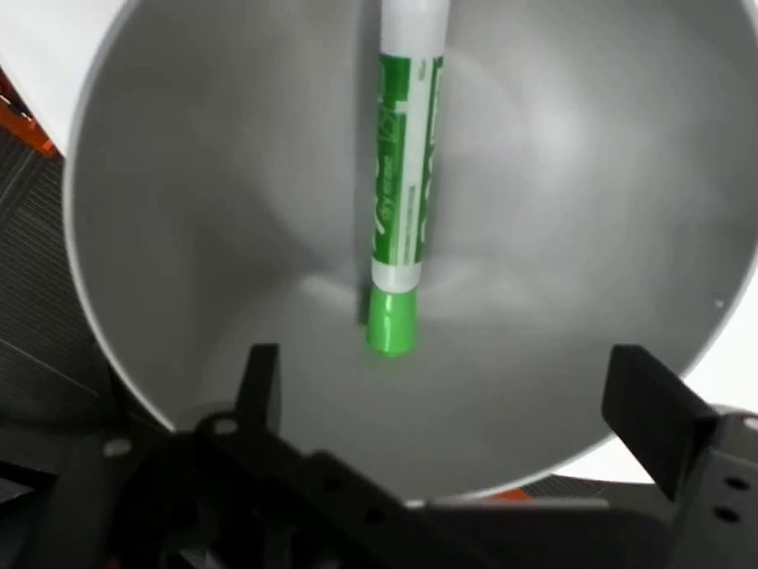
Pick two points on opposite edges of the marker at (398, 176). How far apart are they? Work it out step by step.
Physical size ≈ 1.7 cm
Edges: (376, 174), (430, 179)
Size in pixels = √((430 - 376)² + (179 - 174)²) = 54 px
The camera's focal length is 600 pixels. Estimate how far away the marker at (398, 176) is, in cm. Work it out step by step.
Distance = focal length · physical size / size in pixels = 600 · 1.7 / 54 = 18.9 cm
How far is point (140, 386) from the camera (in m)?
0.167
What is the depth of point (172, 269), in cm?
18.1
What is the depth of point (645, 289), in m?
0.182
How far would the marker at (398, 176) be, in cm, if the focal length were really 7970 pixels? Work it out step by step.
Distance = focal length · physical size / size in pixels = 7970 · 1.7 / 54 = 250.9 cm
